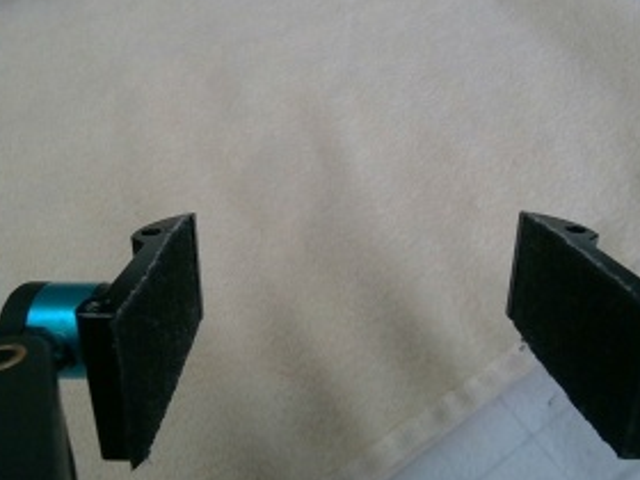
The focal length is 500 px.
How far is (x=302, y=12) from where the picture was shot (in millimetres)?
248

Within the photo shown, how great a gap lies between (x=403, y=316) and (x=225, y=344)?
5.6 cm

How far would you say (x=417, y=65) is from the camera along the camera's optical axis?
0.728 ft

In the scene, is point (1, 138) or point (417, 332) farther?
point (1, 138)

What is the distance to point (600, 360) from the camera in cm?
7.9

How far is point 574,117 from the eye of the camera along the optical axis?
7.93 inches

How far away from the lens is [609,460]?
133 mm

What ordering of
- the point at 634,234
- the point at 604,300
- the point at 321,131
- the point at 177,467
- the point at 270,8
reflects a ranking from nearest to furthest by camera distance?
the point at 604,300 → the point at 177,467 → the point at 634,234 → the point at 321,131 → the point at 270,8

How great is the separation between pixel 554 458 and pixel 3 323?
0.435 feet

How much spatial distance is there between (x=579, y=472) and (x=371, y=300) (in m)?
0.07

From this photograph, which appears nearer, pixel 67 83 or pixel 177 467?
pixel 177 467

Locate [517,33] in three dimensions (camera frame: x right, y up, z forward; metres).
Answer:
(0.092, 0.097, 0.232)

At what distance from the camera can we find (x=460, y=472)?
13.2cm

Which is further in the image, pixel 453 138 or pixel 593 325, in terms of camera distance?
pixel 453 138

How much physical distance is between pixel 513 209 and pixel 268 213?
8.7 centimetres

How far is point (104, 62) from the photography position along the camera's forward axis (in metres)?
0.23

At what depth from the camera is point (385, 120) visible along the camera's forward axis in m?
0.20

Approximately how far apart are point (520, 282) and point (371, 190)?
0.09 meters

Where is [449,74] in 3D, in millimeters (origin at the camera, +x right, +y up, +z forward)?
(57, 73, 218)

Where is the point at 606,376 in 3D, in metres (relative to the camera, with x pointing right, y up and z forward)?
(0.044, -0.021, 0.077)

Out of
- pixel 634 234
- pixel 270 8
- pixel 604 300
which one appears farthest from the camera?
pixel 270 8

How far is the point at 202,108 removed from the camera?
211mm

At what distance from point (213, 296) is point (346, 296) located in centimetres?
4.3
